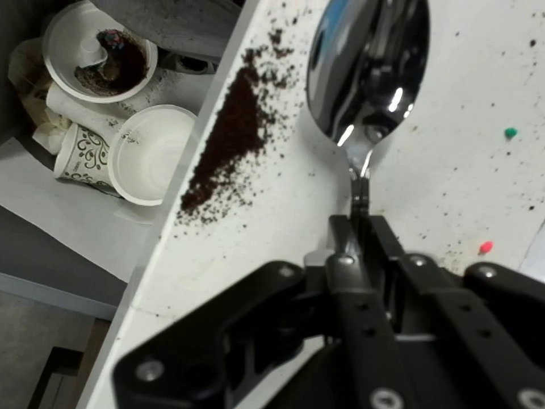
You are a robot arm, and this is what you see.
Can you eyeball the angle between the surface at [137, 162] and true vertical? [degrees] 59 deg
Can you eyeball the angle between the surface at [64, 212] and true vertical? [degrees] 8 deg
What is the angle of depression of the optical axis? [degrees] 67 deg
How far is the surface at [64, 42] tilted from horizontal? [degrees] 55 deg
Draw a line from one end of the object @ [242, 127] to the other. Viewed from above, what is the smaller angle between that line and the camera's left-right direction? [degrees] 64 deg
